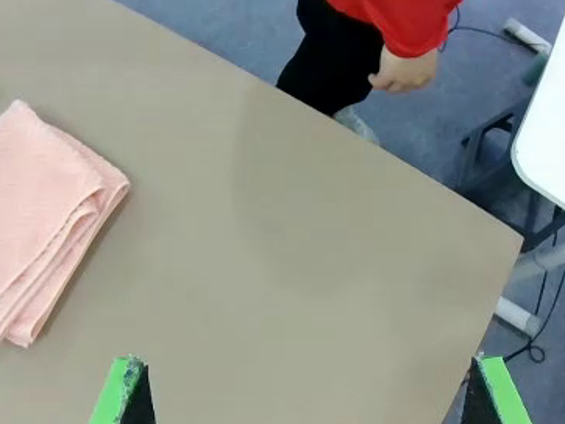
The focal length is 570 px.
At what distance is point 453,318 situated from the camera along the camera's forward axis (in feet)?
2.32

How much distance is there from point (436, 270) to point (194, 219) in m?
0.32

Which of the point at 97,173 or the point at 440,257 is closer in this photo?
the point at 97,173

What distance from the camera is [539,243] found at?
1.63 m

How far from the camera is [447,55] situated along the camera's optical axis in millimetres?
1886

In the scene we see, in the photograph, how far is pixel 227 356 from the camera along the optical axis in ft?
2.18

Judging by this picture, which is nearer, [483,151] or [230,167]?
[230,167]

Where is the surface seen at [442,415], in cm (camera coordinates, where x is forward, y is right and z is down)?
(66.9, 20.4, 25.9)

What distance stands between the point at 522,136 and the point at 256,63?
1.11 m

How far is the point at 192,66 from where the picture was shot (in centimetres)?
76.6

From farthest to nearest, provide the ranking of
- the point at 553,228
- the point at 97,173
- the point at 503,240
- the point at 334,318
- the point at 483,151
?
the point at 483,151 > the point at 553,228 > the point at 503,240 > the point at 334,318 > the point at 97,173

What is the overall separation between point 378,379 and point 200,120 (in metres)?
0.41

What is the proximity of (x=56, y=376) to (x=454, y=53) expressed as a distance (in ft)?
5.64

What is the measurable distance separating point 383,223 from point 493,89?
1.37 meters

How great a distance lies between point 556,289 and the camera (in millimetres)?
1673

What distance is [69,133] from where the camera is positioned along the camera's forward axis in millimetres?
718

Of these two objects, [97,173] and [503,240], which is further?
[503,240]

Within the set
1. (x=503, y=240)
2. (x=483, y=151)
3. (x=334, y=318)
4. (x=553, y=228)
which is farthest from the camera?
(x=483, y=151)

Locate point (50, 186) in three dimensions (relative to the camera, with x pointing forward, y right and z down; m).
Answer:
(0.638, -0.278, -0.032)

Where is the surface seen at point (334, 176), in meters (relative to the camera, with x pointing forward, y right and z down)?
(0.743, 0.069, -0.047)

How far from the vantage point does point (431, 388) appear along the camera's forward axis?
2.223 ft

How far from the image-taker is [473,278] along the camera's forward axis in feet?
2.38

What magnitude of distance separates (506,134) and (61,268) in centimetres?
152.0
